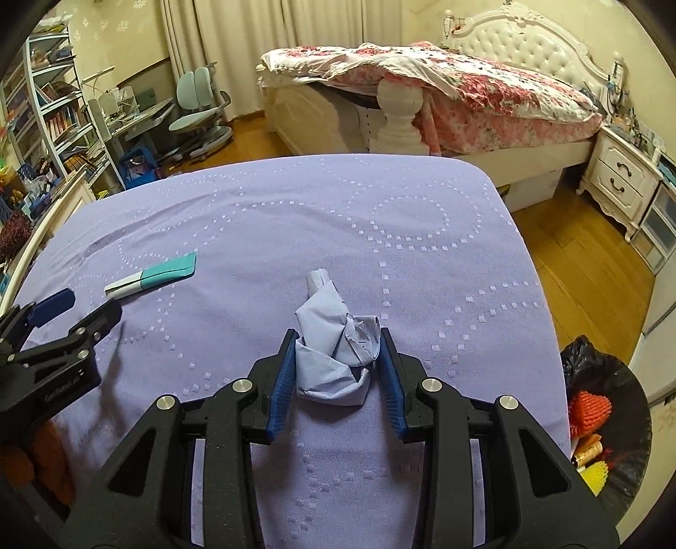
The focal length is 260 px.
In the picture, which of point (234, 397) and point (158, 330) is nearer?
point (234, 397)

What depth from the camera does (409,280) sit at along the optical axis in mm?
144

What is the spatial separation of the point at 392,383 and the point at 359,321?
1.56 inches

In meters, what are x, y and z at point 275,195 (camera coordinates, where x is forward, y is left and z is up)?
(0.214, 0.055, 0.067)

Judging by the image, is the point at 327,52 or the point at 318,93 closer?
the point at 318,93

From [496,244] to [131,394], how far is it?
0.257 metres

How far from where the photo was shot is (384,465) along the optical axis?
85mm

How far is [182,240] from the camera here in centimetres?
19.4

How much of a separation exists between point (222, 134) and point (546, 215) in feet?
8.054

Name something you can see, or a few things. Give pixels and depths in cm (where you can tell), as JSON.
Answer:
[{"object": "crumpled pale-blue paper wad", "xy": [333, 342], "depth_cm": 11.1}, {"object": "black bag", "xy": [625, 429]}, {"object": "purple bedspread", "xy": [295, 220], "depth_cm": 18.9}]

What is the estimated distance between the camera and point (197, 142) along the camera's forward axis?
1.868 meters

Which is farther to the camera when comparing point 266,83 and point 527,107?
point 266,83

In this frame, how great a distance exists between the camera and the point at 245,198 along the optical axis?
0.717 feet

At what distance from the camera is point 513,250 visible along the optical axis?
0.148 metres

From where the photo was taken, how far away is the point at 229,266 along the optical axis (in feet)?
0.549

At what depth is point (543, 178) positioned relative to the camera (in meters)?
0.922

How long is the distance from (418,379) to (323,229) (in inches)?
4.90

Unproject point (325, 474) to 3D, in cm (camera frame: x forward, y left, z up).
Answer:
(8.5, 0.6, -8.5)
